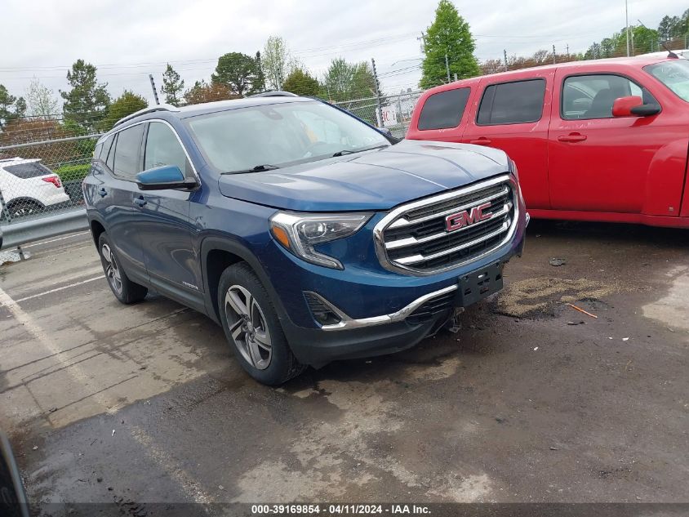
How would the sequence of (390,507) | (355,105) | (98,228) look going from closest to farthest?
(390,507), (98,228), (355,105)

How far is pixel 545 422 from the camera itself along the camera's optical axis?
10.1 ft

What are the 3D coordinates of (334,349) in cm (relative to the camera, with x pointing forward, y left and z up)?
(332, 6, -51)

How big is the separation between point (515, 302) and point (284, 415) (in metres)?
2.19

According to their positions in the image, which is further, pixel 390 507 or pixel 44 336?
pixel 44 336

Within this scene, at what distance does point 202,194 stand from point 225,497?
193 cm

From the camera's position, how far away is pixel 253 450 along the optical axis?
3.23 meters

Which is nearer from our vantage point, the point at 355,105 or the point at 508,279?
the point at 508,279

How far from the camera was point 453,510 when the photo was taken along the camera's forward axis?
8.31ft

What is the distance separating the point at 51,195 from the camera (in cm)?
1265

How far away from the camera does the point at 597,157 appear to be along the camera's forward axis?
5.55m

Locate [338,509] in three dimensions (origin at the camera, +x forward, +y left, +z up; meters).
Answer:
(2.65, 0.03, -1.12)

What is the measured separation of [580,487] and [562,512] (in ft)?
0.63

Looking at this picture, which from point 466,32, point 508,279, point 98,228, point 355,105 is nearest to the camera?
point 508,279

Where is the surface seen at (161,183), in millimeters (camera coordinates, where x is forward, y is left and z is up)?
(3946, 1216, 498)

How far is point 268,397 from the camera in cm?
380

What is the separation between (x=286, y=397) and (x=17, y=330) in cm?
383

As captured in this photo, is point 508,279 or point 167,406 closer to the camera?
point 167,406

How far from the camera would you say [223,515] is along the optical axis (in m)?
2.74

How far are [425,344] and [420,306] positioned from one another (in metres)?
1.02

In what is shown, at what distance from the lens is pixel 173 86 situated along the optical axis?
171ft

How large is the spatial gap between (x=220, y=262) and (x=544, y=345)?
2.22m

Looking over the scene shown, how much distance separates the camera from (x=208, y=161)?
403 centimetres
